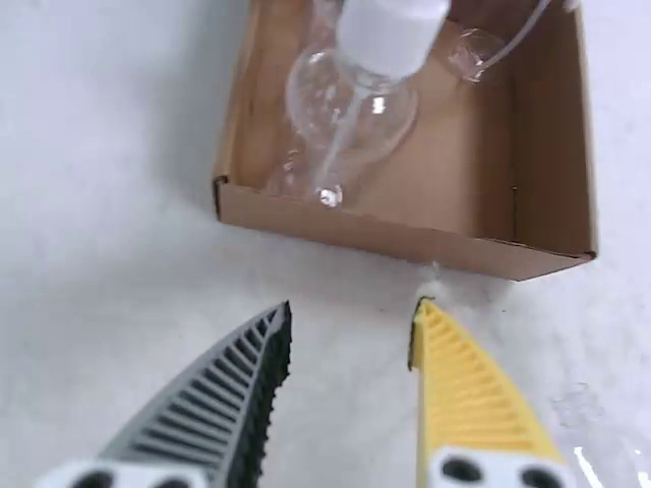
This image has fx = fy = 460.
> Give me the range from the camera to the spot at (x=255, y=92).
about 28.3 centimeters
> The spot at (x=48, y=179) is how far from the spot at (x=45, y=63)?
about 7.3 centimeters
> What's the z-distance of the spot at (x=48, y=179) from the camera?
about 23.4 centimeters
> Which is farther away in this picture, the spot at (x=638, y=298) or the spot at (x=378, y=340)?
the spot at (x=638, y=298)
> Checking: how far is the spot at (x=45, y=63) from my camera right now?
about 25.6 centimeters
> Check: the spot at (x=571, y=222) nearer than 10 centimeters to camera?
no
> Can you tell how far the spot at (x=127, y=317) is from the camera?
about 22.0 centimeters
